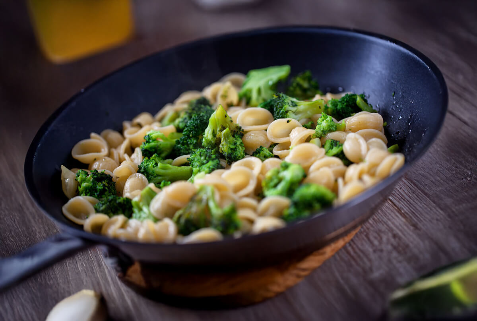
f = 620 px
Question: how far away is the wooden serving board from the camera in this shot
Report lengths in mm.
Answer: 349 mm

Question: Need depth of the green broccoli at pixel (291,107) from the camera. Report lengths in mm.
Answer: 422 mm

Question: Estimate the distance from the camera to the broccoli floret at pixel (206,214). Report lengths in mm.
Answer: 343 mm

